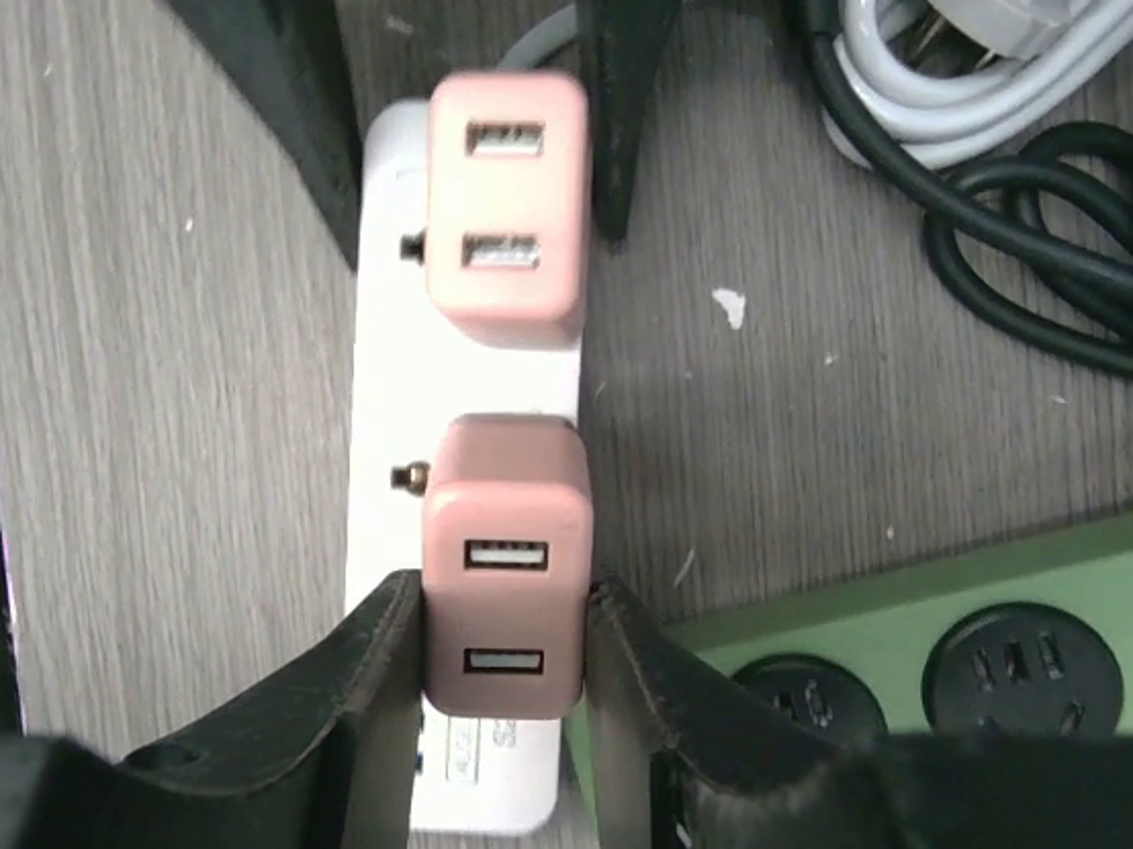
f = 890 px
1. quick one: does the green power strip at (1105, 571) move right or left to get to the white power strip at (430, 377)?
left
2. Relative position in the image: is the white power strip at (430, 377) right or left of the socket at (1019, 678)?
left
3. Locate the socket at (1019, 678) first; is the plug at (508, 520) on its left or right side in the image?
left
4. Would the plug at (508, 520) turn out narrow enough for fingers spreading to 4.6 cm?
yes
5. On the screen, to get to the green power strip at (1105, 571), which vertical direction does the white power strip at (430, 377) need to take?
down
